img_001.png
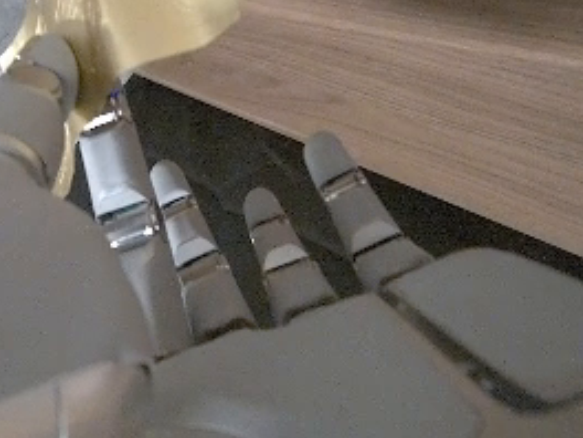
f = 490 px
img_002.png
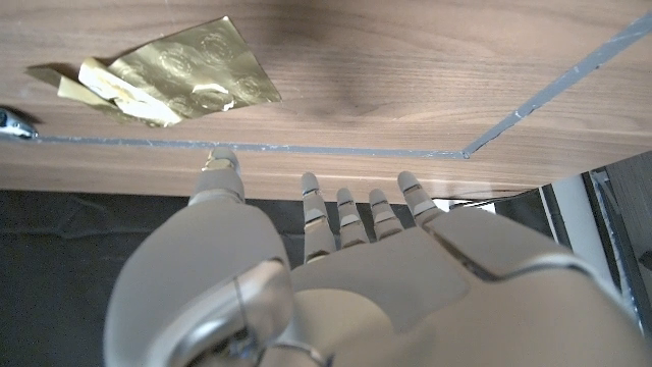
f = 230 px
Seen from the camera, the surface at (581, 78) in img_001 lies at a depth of 31 cm.
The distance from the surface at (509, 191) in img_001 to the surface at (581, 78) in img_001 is 12 cm.
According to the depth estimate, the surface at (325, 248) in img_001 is 52 cm from the camera.
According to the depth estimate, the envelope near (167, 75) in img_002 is 20 cm from the camera.
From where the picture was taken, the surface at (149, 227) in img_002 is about 54 cm away.
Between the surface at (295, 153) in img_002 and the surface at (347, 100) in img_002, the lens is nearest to the surface at (347, 100) in img_002.
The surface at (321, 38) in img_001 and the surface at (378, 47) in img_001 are 5 cm apart.
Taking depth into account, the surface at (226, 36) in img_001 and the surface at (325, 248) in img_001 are 23 cm apart.
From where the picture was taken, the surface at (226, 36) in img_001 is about 52 cm away.
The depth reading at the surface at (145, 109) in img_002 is 24 cm.
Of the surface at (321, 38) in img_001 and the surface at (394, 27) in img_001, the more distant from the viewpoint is the surface at (321, 38) in img_001.
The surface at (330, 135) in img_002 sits 26 cm from the camera.
